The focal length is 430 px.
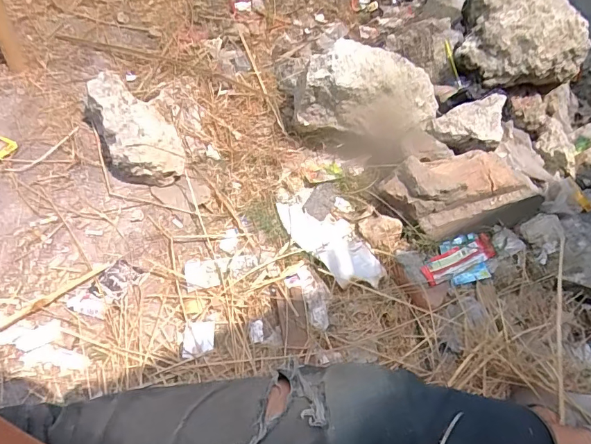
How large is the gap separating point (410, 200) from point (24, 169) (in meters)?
0.850

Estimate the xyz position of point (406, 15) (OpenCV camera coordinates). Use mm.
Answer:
(372, -689, 1433)

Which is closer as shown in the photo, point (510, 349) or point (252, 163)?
point (510, 349)

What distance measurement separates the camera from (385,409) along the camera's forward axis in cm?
49.5

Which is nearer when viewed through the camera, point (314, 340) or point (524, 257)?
point (314, 340)

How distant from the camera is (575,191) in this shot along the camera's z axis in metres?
1.041

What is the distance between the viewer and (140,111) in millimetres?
1006

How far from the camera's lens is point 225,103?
45.58 inches

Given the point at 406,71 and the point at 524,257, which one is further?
the point at 406,71

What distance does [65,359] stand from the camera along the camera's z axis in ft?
2.467

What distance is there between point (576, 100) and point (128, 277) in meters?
1.304

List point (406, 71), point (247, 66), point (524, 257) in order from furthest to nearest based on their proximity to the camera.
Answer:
point (247, 66)
point (406, 71)
point (524, 257)

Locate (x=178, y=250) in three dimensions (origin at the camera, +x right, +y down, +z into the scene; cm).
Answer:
(-25.1, 6.0, 92.1)

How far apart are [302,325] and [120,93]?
0.672 m

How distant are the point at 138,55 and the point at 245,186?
522 millimetres

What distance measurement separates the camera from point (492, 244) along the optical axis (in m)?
0.976

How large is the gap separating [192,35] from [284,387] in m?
1.110

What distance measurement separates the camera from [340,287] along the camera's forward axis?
0.887m

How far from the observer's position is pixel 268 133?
44.32 inches

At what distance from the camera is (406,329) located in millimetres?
876

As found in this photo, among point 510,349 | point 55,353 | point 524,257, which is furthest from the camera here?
point 524,257

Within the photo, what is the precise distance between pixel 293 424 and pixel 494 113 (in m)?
0.905

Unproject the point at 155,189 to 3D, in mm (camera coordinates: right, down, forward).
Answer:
(-328, -77, 1001)
